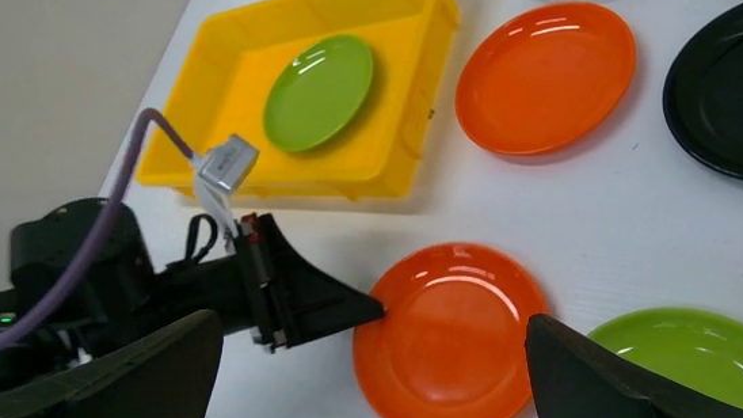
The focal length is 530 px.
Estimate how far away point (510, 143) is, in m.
0.444
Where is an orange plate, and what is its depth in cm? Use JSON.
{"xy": [441, 365], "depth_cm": 40.3}
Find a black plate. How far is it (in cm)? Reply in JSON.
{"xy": [739, 83], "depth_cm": 36.5}
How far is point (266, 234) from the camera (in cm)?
38.4
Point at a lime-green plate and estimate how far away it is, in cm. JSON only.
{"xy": [320, 90], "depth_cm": 59.1}
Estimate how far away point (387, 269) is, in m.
0.468
